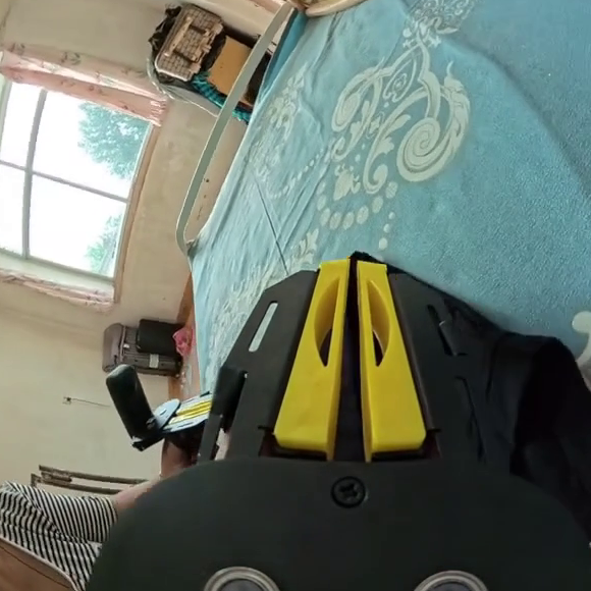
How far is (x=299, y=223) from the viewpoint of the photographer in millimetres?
391

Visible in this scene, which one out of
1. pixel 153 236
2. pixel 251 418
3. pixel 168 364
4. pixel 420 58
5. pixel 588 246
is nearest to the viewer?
pixel 251 418

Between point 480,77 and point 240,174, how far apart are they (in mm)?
639

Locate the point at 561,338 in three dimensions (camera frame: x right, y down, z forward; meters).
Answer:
(0.139, 0.027, 0.108)

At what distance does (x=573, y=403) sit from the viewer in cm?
8.7

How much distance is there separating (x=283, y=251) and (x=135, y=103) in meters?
2.963

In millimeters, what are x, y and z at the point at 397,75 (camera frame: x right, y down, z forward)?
(108, -250, 252)

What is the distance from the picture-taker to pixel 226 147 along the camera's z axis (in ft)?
9.138

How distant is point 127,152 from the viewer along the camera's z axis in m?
2.736

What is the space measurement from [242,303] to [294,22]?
74.2cm

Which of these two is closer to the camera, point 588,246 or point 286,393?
point 286,393

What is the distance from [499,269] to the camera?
0.146 metres

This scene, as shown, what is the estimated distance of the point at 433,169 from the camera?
20.1 centimetres

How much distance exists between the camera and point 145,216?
322.0 cm

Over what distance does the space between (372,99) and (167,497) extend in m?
0.382

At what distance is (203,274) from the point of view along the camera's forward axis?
2.745 ft

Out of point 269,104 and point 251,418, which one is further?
point 269,104

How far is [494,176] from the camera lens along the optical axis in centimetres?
15.2

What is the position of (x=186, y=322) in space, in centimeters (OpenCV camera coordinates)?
(-161.7, 40.7, 415.3)

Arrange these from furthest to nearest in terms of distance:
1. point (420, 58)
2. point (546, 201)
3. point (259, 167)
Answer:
point (259, 167) → point (420, 58) → point (546, 201)

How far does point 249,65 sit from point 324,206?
24.92 inches

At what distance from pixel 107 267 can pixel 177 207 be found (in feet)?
4.788

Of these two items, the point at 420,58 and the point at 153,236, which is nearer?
the point at 420,58
